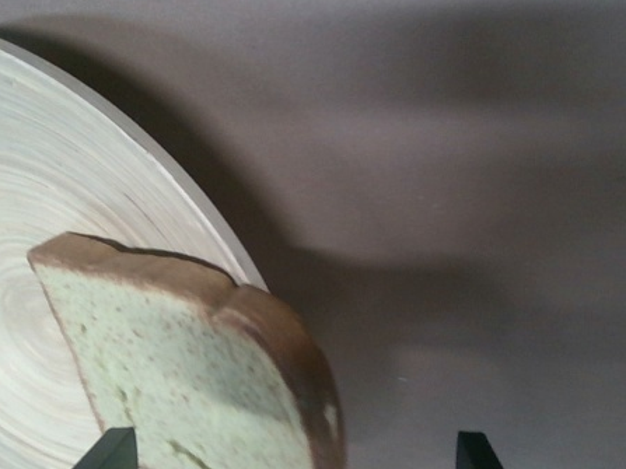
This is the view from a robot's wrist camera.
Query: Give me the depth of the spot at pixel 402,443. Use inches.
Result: approximately 9.7 inches
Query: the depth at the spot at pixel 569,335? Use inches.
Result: approximately 7.9 inches
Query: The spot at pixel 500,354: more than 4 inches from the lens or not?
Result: yes
